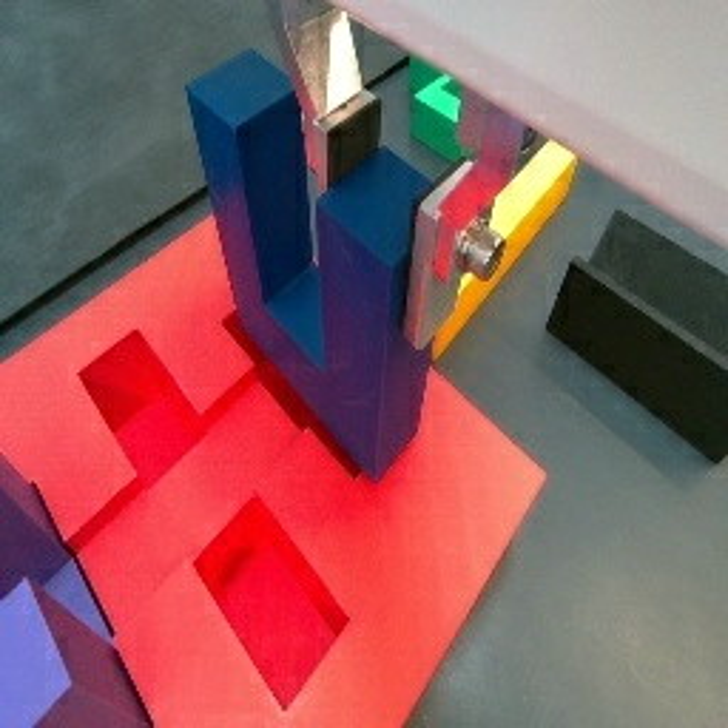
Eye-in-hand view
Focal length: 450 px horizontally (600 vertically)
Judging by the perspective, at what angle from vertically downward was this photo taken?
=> roughly 39°
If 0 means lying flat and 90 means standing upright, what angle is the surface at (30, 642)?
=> roughly 2°
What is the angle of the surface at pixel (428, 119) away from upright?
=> roughly 2°
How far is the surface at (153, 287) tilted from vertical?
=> roughly 89°
